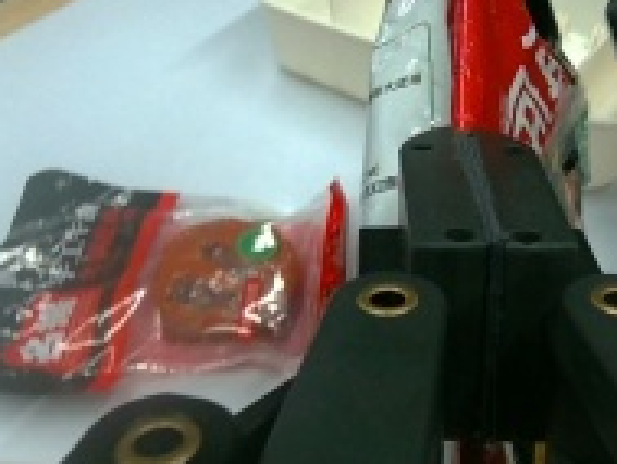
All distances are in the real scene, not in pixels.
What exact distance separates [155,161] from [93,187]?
0.04m

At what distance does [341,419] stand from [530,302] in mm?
33

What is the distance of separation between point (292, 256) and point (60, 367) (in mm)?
97

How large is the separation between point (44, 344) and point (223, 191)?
0.11 metres

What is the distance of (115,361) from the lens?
0.29 metres

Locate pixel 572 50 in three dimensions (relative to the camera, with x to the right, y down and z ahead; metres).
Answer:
(0.161, -0.110, 0.410)

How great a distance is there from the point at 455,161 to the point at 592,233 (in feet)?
0.80

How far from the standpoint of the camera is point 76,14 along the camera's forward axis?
1.605 feet

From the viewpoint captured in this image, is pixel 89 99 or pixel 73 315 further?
pixel 89 99

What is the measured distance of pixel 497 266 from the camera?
0.08 m

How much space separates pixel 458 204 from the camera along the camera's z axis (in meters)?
0.09

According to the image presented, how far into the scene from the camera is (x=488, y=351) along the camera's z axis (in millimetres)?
85

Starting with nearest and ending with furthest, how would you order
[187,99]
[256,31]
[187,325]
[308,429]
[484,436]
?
1. [308,429]
2. [484,436]
3. [187,325]
4. [187,99]
5. [256,31]

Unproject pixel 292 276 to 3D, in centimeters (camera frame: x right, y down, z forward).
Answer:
(-0.5, 1.8, 29.6)

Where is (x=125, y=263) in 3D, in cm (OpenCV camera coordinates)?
(-7.6, 1.3, 31.7)

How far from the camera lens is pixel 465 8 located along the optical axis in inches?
5.39

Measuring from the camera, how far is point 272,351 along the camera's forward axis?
276 mm

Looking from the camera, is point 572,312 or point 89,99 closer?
point 572,312

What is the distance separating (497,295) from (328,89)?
34.1 cm

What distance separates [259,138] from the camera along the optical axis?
0.39m

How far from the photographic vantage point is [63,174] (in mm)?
342

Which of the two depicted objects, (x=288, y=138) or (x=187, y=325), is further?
(x=288, y=138)

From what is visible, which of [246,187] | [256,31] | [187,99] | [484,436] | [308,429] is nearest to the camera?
[308,429]
